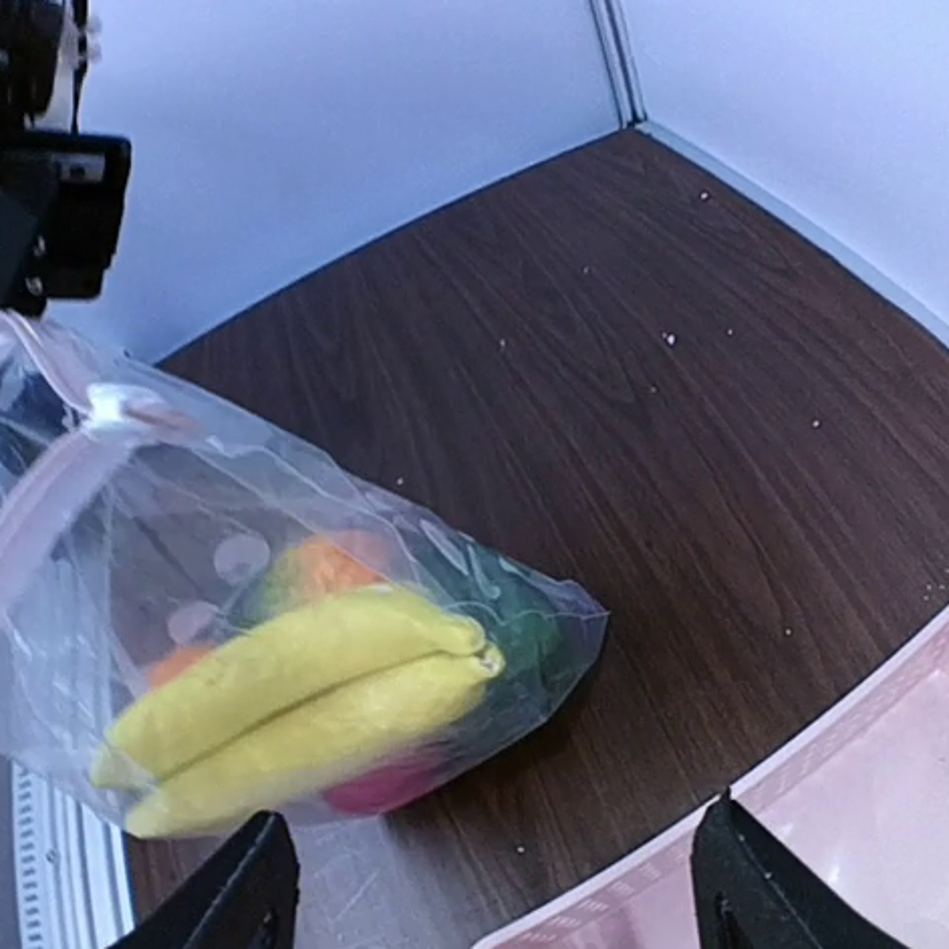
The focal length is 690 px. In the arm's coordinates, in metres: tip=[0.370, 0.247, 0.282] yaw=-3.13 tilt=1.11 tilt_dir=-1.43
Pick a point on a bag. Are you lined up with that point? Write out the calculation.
Bag: at (301, 645)
Going straight down, the gripper lands at: (632, 910)
Offset right in the picture ~ -0.086 m
Offset up in the picture ~ 0.079 m
Picture right, in the arm's axes = (cos(yaw), sin(yaw)) = (cos(-3.13), sin(-3.13)) = (-1.000, -0.012)
Picture up, in the arm's axes = (-sin(yaw), cos(yaw)) = (0.012, -1.000)
Move = offset right * picture right + offset up * picture up = -0.086 * (-1.000, -0.012) + 0.079 * (0.012, -1.000) = (0.087, -0.078) m
New position = tip + move = (0.370, 0.247) + (0.087, -0.078) = (0.457, 0.169) m
Distance to move = sqrt(0.087**2 + (-0.078)**2) = 0.117 m
Lined up (within 0.02 m)? 0.117 >= 0.02, so no
